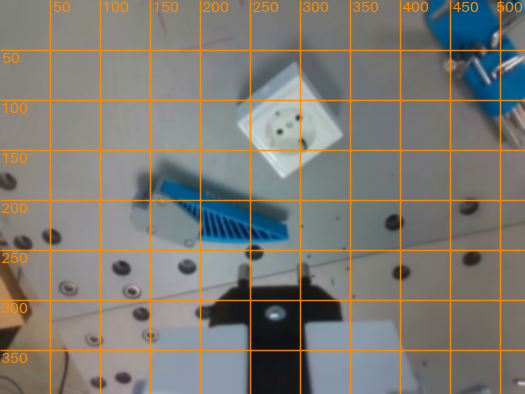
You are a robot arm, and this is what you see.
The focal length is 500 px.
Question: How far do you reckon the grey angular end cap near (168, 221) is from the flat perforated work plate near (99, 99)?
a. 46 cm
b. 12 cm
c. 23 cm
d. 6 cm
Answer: b

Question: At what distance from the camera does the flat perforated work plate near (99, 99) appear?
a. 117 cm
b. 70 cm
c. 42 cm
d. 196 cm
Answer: c

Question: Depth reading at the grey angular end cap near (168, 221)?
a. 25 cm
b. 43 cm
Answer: b

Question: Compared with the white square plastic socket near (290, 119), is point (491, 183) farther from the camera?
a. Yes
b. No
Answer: a

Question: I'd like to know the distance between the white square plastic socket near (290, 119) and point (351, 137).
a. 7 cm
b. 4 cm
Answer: a

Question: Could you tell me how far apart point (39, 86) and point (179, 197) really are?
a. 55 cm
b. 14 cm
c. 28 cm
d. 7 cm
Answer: b

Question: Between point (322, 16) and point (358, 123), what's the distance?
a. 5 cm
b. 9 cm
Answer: b

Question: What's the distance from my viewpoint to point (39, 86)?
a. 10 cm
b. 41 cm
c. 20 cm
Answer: b

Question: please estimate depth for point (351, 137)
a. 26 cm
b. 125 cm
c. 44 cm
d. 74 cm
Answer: c

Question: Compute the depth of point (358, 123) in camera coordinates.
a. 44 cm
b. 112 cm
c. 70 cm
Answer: a

